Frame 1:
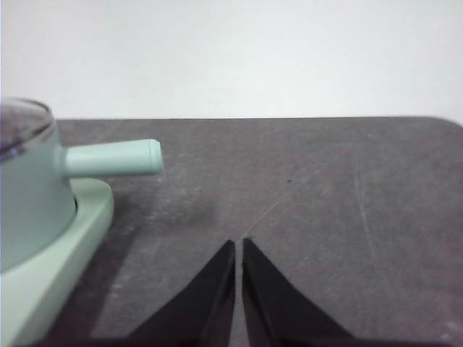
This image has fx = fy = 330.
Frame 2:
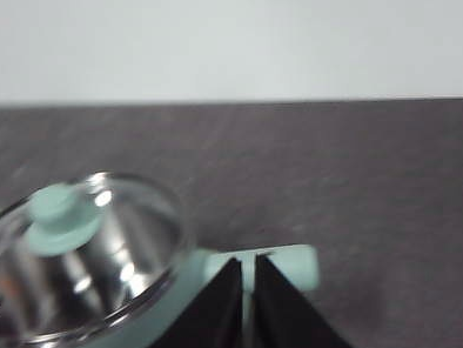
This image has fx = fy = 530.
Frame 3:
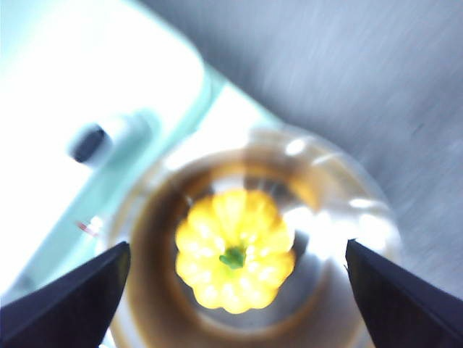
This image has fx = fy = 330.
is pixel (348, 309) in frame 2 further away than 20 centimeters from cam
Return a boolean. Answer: true
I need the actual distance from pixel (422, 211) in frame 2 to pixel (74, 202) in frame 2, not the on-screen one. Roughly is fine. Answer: about 36 centimeters
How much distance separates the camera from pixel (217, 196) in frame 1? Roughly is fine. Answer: about 43 centimeters
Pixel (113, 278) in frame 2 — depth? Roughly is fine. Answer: about 40 centimeters
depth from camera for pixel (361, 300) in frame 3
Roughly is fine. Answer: about 11 centimeters
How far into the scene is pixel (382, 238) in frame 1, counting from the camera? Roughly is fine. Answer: about 35 centimeters
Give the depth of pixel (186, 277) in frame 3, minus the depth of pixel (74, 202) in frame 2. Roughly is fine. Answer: -13 centimeters
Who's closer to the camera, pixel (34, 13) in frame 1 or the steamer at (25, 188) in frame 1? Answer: the steamer at (25, 188) in frame 1
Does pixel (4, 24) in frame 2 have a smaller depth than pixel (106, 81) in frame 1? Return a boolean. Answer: false
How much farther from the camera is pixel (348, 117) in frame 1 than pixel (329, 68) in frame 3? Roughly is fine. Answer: 41 centimeters
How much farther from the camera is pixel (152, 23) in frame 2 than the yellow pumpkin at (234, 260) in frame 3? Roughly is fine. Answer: 58 centimeters
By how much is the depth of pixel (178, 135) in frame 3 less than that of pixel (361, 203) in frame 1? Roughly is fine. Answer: 17 centimeters
